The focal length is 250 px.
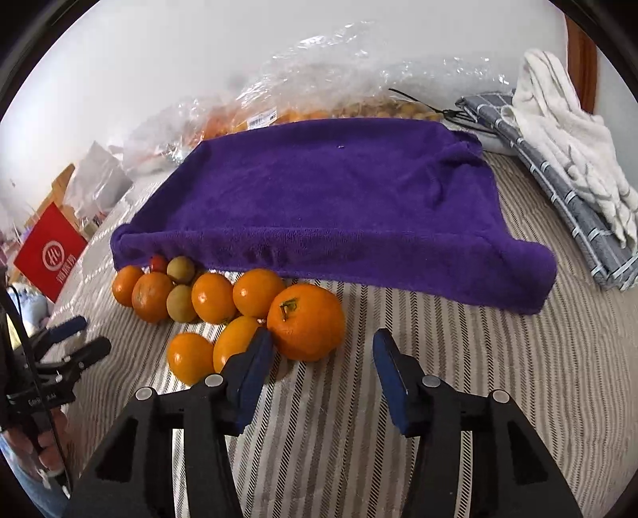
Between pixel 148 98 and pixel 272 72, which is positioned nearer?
pixel 272 72

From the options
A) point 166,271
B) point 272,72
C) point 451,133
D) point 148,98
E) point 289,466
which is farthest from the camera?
point 148,98

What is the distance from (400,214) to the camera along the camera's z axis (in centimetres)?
18.5

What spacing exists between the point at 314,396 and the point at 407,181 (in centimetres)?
19.5

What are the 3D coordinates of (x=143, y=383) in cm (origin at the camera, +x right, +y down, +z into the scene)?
(-13.4, 8.3, 13.2)

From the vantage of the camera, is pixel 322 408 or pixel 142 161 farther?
pixel 142 161

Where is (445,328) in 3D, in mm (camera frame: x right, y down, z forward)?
(72, 34, 131)

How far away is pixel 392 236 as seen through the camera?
13.1 centimetres

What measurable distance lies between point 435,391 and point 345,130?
0.29 metres

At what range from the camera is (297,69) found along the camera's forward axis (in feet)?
0.99

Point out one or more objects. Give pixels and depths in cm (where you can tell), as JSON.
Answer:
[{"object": "red box", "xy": [50, 250]}, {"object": "stem", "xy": [290, 305], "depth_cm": 11.4}, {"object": "white cloth", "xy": [567, 138]}, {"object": "small red fruit", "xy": [158, 263], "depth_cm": 18.0}, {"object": "purple towel", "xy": [339, 199], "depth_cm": 20.9}, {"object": "grey checked cloth", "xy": [558, 192]}]

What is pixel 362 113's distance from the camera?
0.986 feet

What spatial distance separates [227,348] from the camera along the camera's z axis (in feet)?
0.39

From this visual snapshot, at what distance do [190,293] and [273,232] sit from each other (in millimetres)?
74

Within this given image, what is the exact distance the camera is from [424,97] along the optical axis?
28.1 centimetres

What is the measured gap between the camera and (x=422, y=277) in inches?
5.58

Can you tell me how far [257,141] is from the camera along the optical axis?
0.29 metres

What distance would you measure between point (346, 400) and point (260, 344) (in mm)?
57
